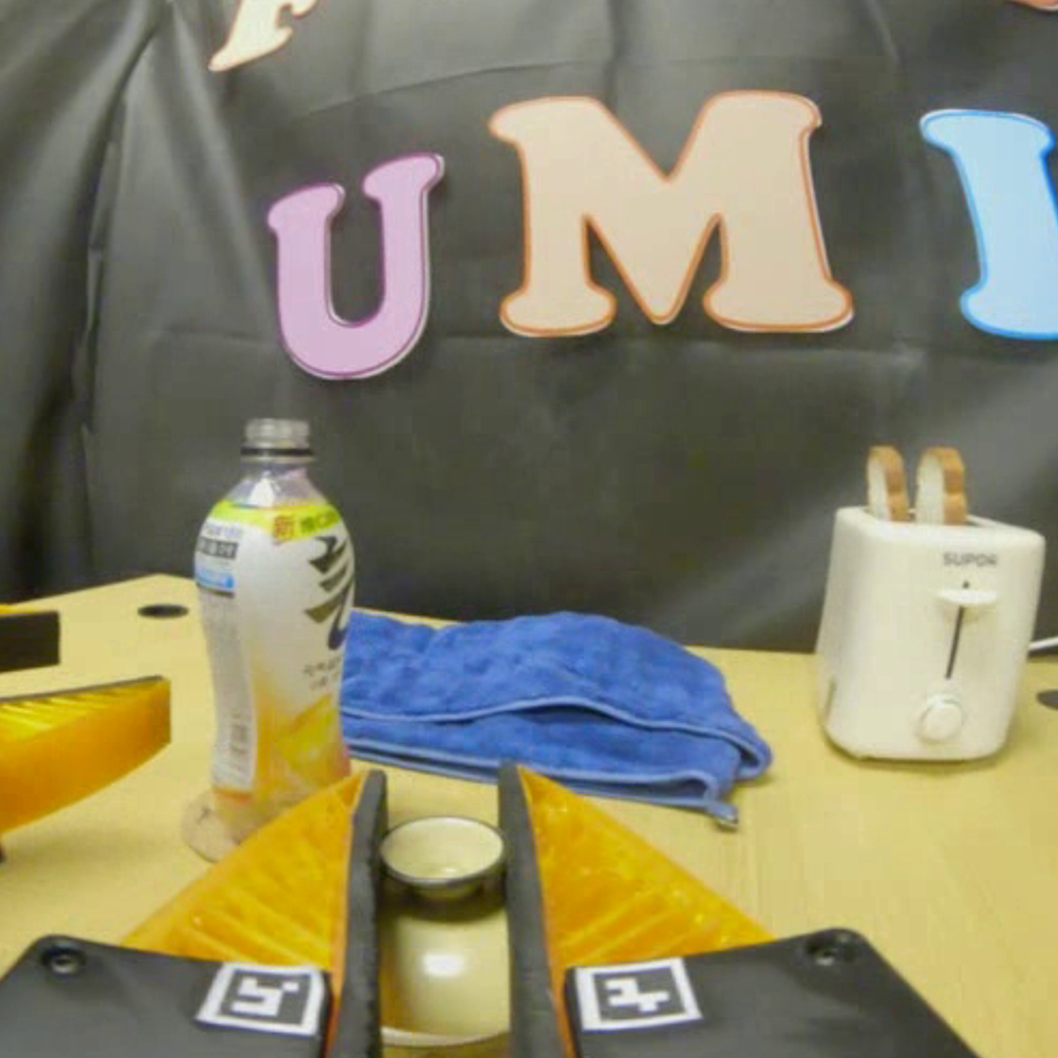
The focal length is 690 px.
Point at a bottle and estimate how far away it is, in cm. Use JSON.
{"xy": [271, 636], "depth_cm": 25.1}
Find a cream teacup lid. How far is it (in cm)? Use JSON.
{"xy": [443, 968], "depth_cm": 8.8}
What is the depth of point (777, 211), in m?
0.626
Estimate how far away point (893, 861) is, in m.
0.244
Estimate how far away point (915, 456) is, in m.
0.580
